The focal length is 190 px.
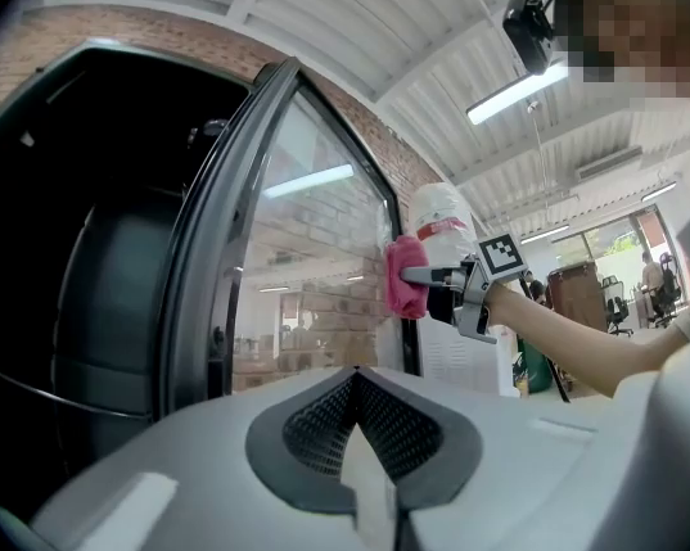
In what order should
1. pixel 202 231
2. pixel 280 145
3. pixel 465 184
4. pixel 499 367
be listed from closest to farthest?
pixel 202 231 → pixel 280 145 → pixel 499 367 → pixel 465 184

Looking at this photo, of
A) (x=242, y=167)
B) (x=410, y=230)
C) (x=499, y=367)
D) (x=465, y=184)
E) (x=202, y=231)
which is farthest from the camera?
(x=465, y=184)

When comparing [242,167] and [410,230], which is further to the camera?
[410,230]

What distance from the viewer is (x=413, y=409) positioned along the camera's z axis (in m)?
0.062

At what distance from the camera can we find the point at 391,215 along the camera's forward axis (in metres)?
0.430

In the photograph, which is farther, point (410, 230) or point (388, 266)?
point (410, 230)

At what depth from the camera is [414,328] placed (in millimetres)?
350

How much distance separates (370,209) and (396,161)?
1264 mm

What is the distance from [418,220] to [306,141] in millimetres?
635

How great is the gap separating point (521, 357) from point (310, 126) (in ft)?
5.565

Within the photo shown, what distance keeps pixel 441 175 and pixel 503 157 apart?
1.026m

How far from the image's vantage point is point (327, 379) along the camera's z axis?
9.4 centimetres

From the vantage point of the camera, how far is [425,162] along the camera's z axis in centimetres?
184.5

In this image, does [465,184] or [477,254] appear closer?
[477,254]

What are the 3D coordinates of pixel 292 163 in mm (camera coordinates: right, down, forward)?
(-63, -131, 205)

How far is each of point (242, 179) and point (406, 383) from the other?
0.148 metres

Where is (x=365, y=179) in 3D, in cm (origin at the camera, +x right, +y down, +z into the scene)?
(4.0, -19.8, 36.9)

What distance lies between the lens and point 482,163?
2146mm

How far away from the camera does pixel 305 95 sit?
0.219m

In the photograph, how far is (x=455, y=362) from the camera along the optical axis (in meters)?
0.526

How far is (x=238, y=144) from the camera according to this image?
0.105 m

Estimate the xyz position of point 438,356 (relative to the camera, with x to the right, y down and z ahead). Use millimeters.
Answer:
(303, 268, 566)

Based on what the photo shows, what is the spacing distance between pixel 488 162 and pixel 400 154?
1794mm
